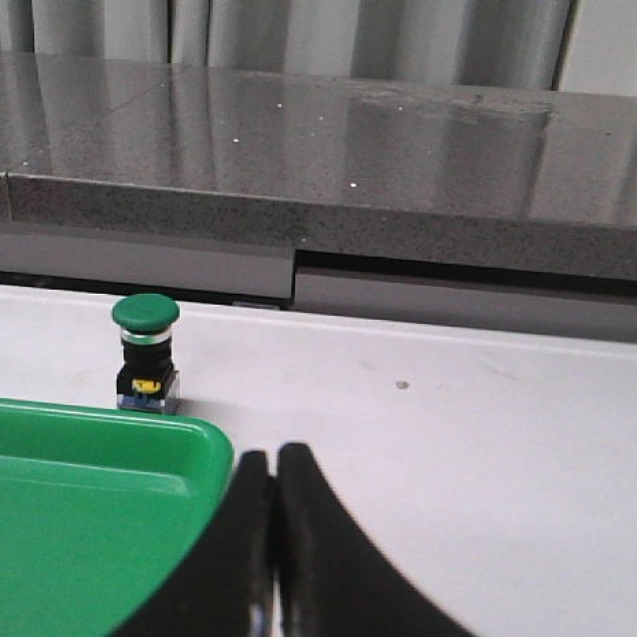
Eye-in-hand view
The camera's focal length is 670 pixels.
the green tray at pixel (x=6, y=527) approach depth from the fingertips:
17.7 centimeters
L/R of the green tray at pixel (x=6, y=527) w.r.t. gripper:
left
